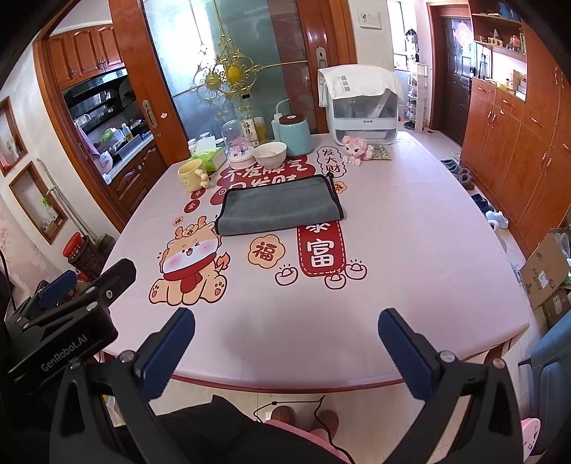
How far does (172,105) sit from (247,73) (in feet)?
1.18

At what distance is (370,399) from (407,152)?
1040mm

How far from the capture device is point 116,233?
130.6 centimetres

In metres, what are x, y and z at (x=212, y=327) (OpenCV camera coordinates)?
(-0.135, 0.152, 0.365)

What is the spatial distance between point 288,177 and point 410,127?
297.9cm

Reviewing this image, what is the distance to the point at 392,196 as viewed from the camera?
505 mm

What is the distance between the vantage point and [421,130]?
2.39 m

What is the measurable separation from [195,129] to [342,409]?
1.44 metres

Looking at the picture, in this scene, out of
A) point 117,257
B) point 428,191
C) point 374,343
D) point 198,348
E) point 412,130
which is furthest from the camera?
point 412,130

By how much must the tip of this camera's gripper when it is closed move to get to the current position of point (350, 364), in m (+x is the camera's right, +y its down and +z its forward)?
(0.098, 0.145, 0.158)

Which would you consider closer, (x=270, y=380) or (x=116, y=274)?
(x=116, y=274)

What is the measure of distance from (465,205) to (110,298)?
70.5 cm

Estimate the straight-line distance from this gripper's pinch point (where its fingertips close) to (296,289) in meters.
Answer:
0.26

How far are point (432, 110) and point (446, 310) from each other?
328.3cm

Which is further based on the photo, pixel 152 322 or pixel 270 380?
pixel 152 322

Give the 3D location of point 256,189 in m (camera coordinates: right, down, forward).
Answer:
(-0.085, -0.156, 0.598)

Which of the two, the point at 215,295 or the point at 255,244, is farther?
the point at 255,244

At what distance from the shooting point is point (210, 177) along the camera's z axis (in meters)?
0.73

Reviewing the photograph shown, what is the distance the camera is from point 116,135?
126.2cm

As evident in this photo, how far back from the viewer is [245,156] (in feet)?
2.29

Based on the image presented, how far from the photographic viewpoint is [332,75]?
20.79 inches

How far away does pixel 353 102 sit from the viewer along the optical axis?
0.59 meters

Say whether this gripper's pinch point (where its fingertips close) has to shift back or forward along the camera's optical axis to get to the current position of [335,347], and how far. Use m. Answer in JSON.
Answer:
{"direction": "forward", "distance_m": 0.181}

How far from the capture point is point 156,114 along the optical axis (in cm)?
75.5

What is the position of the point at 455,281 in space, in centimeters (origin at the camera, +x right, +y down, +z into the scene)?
(33.1, 7.1, 32.7)

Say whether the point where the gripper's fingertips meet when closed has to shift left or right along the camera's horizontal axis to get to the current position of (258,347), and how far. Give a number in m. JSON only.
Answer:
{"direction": "left", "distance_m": 0.046}

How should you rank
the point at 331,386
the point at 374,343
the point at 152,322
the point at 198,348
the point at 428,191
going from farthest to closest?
the point at 428,191 → the point at 152,322 → the point at 198,348 → the point at 374,343 → the point at 331,386
